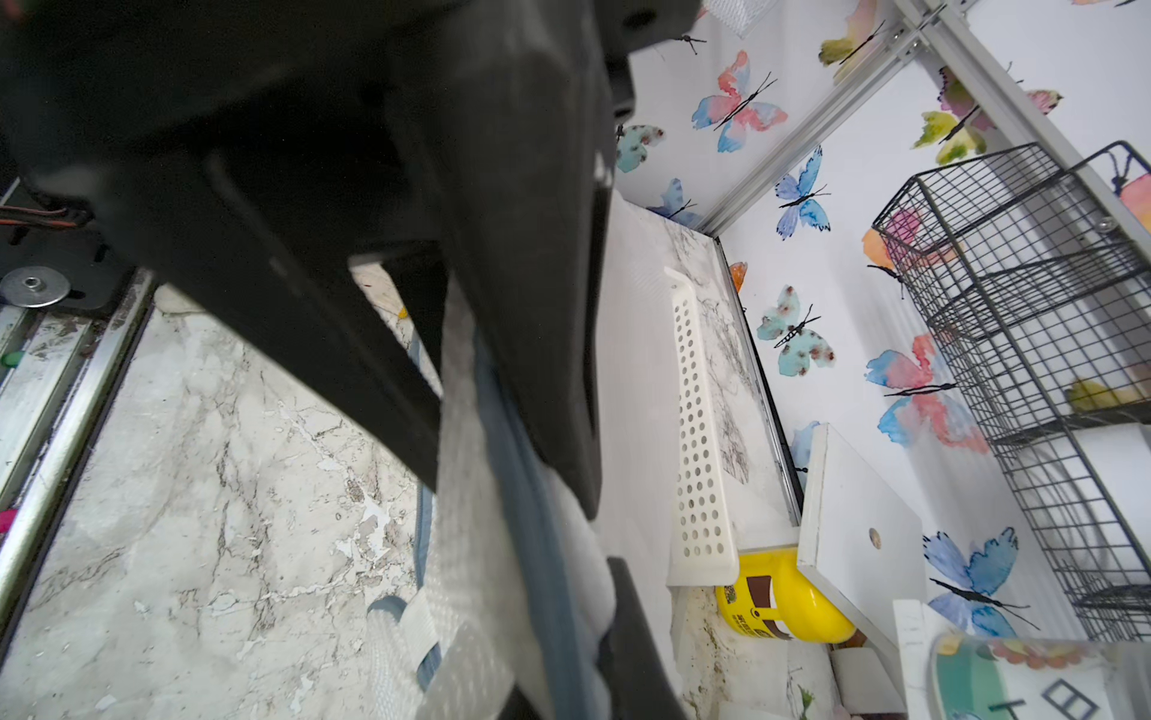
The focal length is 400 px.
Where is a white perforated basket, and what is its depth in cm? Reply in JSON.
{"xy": [705, 561], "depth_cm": 40.2}
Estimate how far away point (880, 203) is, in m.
0.575
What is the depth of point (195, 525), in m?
0.271
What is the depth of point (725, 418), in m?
0.586
